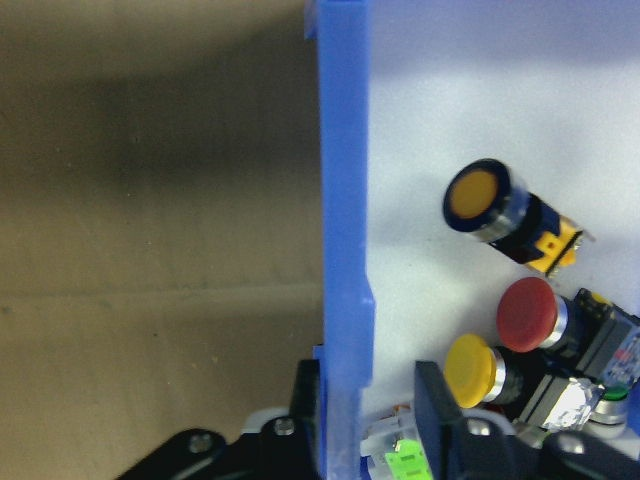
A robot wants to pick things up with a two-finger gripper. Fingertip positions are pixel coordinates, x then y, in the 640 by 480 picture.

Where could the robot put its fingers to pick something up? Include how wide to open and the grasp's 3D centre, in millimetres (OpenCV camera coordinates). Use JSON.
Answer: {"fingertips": [[476, 262], [538, 170]], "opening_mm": 55, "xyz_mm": [93, -11, 236]}

